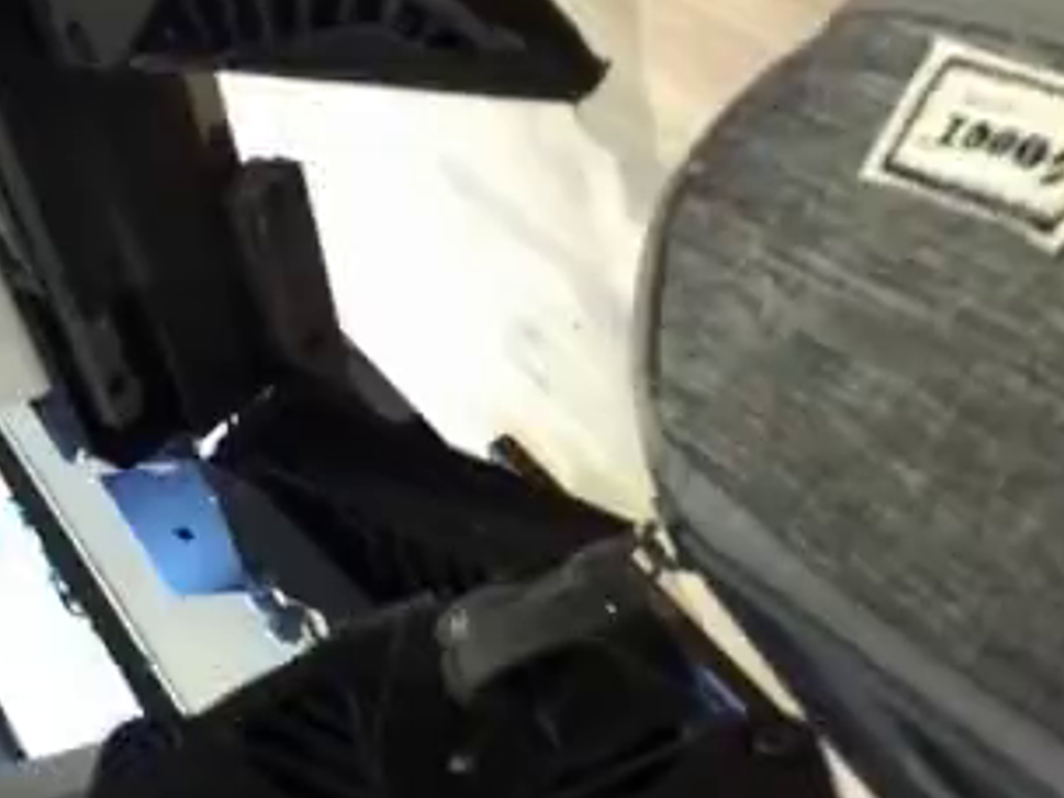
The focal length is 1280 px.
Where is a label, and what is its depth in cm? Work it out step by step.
Location: (1016, 141)
Edge pixels: (989, 219), (1047, 73)
Size in pixels = √((1047 − 989)² + (219 − 73)²) = 157 px
Real size ≈ 2.0 cm
Depth = focal length × real size / size in pixels = 1280 × 2.0 / 157 = 16.3 cm
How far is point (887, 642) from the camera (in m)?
0.15
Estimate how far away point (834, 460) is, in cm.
16.2
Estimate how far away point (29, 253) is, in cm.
25.3
